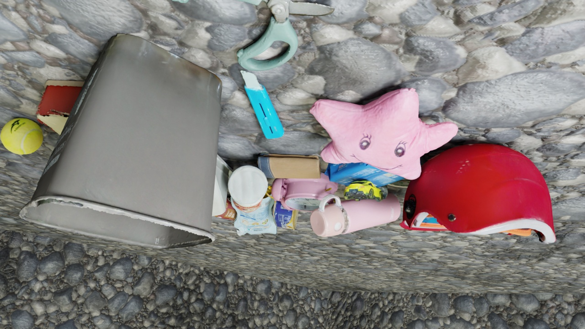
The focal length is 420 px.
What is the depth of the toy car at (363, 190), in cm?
71.4
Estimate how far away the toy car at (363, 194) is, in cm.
84.1
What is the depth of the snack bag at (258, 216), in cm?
104.7
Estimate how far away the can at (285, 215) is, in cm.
102.0
